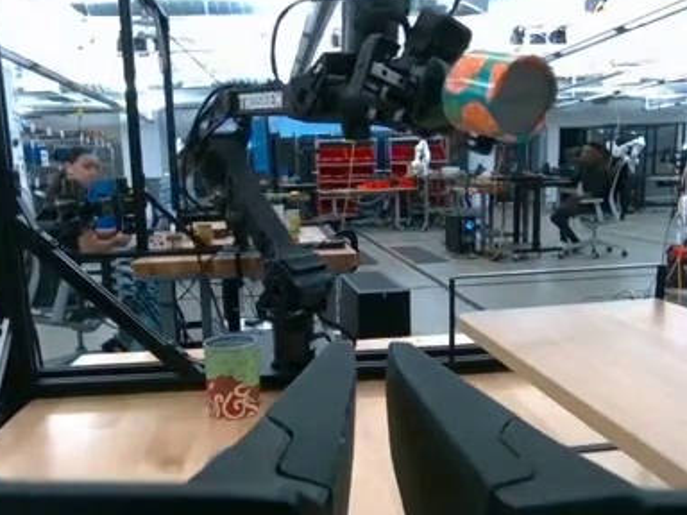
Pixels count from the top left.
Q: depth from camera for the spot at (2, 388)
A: 70.4 cm from the camera.
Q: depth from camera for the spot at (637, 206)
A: 526.2 cm from the camera.
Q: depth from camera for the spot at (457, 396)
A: 8.3 cm from the camera.
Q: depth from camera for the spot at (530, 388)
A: 72.3 cm from the camera.
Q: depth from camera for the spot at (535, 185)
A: 514.9 cm from the camera.
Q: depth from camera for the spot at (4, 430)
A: 63.9 cm from the camera.
